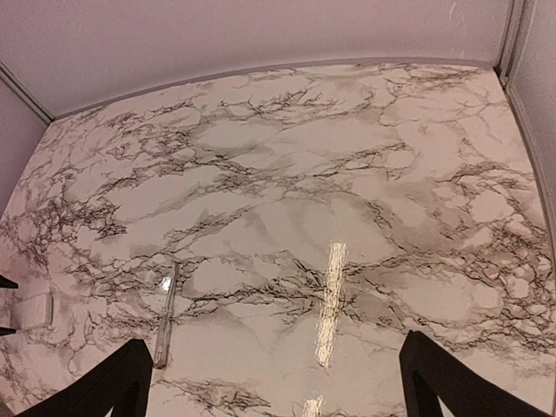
The camera sees the thin pale rod at (x=165, y=314) at a depth of 12.9 in.
Seen from the camera, point (x=358, y=82) lies further off than point (x=471, y=248) by about 6.1 in.
The z-distance from the camera to point (x=218, y=342) is 11.7 in.
In the comparison between point (x=84, y=221) and point (x=411, y=317), the closer to the camera is point (x=411, y=317).
The camera's distance to point (x=400, y=104) comes out to 14.9 in.
The distance between the lens and point (x=332, y=332) is 10.7 in.
Taking depth into account, point (x=400, y=104) and the thin pale rod at (x=165, y=314) are 16.3 in apart.
Measured point to point, point (x=332, y=332) and point (x=84, y=221) are 17.0 in apart.
